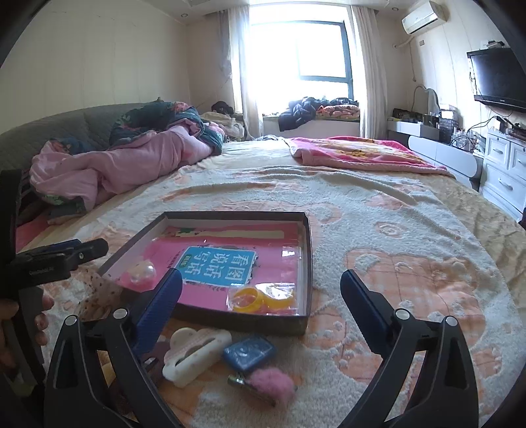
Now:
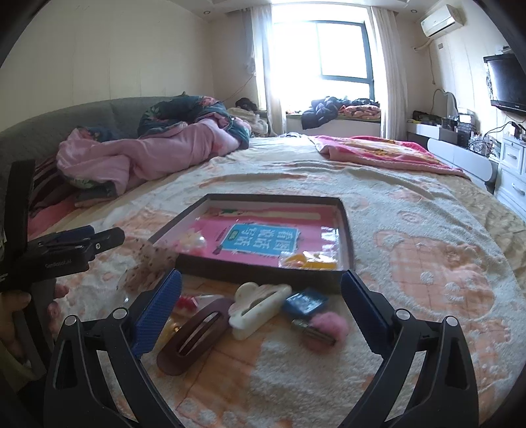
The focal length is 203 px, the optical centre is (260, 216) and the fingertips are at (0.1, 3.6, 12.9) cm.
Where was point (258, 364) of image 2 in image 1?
[196, 415]
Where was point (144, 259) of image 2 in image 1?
[93, 292]
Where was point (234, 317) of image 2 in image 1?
[168, 366]
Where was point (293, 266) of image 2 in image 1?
[240, 304]
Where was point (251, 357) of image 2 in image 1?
[189, 406]
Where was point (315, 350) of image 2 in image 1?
[256, 407]
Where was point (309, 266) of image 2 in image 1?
[259, 304]
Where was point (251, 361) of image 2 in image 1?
[189, 410]
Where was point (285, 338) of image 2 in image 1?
[225, 390]
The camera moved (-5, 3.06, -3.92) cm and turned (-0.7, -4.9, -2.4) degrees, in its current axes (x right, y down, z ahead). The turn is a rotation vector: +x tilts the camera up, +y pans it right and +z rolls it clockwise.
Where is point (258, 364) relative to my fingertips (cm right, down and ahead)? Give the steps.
Match in image 1: (196, 415)
Lens distortion: too large to triangulate
Depth by eye ≈ 14.4 cm
Right of the camera ≈ -0.2 cm
Down from the camera ≈ 13.2 cm
Offset = (right, down, depth) − fingertips = (-0.2, 13.2, 14.4) − (0.1, 3.6, 12.9) = (-0.3, 9.6, 1.5) cm
Would closing now pinch that exact spot? no
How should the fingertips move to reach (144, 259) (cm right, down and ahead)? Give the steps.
Match in image 1: (93, 292)
Lens distortion: too large to triangulate
Depth by eye ≈ 25.1 cm
Right of the camera ≈ -16.8 cm
Down from the camera ≈ 6.3 cm
Offset = (right, down, depth) − fingertips = (-16.8, 6.3, 25.1) − (0.1, 3.6, 12.9) = (-16.9, 2.7, 12.2) cm
Would closing now pinch that exact spot? no
